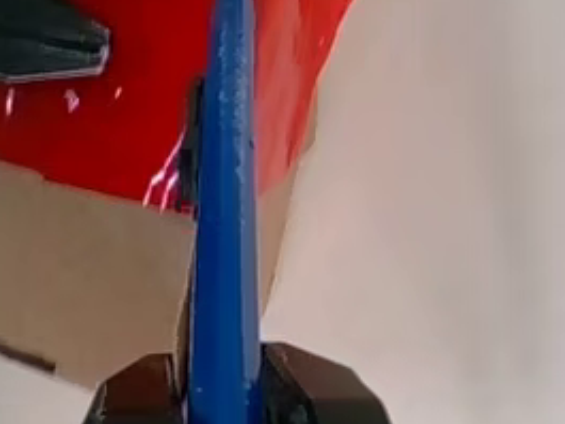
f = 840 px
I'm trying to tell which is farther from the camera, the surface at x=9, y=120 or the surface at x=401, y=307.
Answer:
the surface at x=401, y=307
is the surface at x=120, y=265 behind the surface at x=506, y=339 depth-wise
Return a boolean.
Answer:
false
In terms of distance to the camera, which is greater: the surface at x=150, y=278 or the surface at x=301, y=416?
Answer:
the surface at x=150, y=278
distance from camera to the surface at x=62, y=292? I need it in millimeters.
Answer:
183 millimeters
